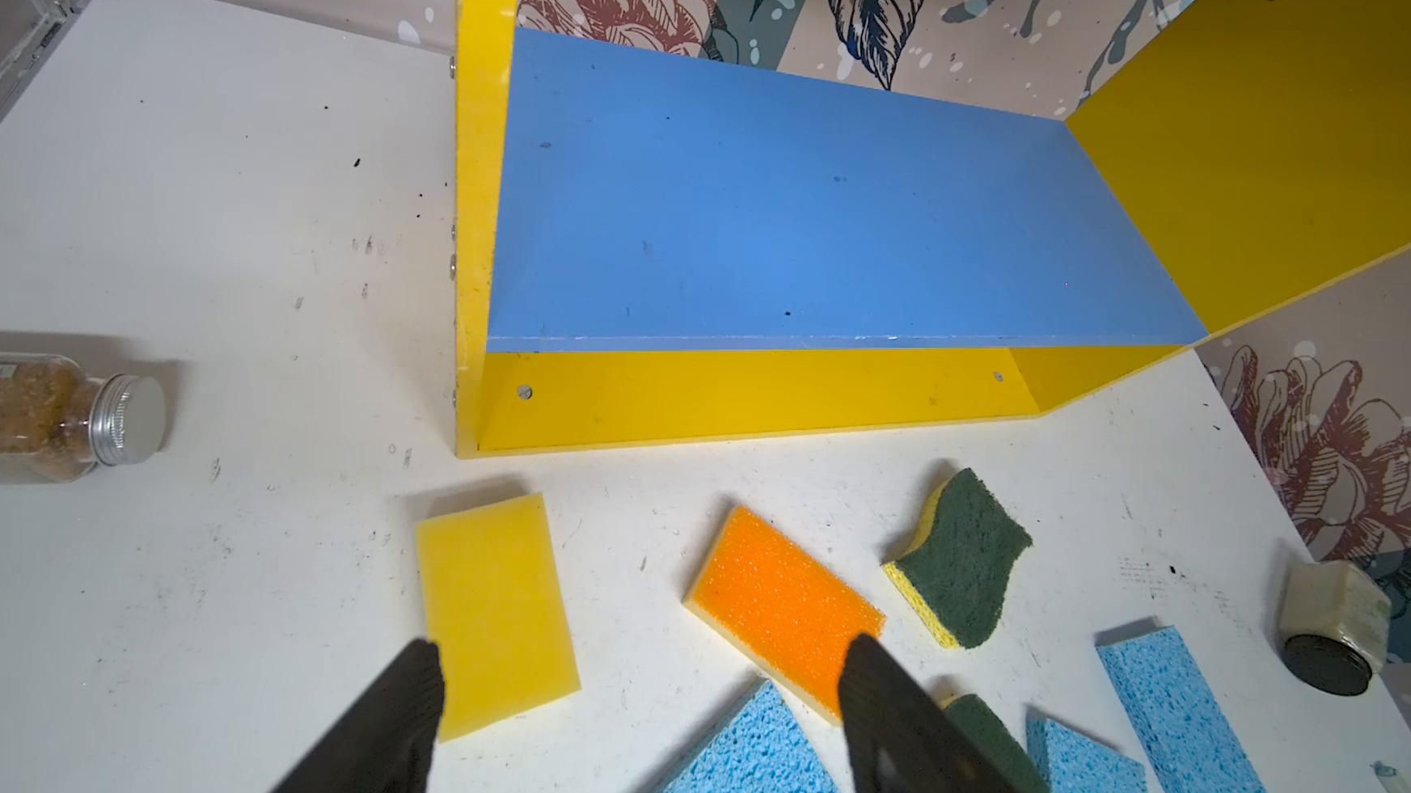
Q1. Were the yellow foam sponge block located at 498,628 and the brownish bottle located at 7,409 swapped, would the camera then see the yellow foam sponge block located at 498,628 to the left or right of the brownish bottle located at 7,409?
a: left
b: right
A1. a: left

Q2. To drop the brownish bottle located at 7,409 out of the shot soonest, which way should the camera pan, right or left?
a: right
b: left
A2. a: right

